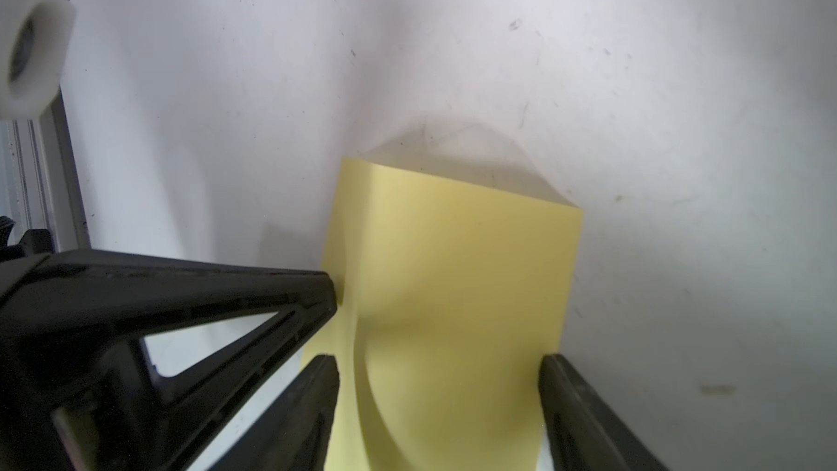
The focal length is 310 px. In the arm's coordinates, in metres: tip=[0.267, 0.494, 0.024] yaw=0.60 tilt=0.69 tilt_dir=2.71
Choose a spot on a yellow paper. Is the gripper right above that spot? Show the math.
Yellow paper: pixel (445, 273)
Where the gripper would land: (449, 359)
Gap right in the image ≈ -0.001 m
Gap up in the image ≈ 0.026 m
Image right, in the arm's axes = (cos(yaw), sin(yaw)) = (cos(0.60), sin(0.60)) = (0.825, 0.565)
Image up, in the arm's axes = (-sin(yaw), cos(yaw)) = (-0.565, 0.825)
Move = gap right × image right + gap up × image up = -0.001 × (0.825, 0.565) + 0.026 × (-0.565, 0.825) = (-0.016, 0.021) m
New position = tip + move = (0.267, 0.494) + (-0.016, 0.021) = (0.251, 0.515) m
Distance to move = √((-0.016)² + 0.021²) = 0.026 m
Lined up (within 0.02 m)? 0.026 ≥ 0.02, so no
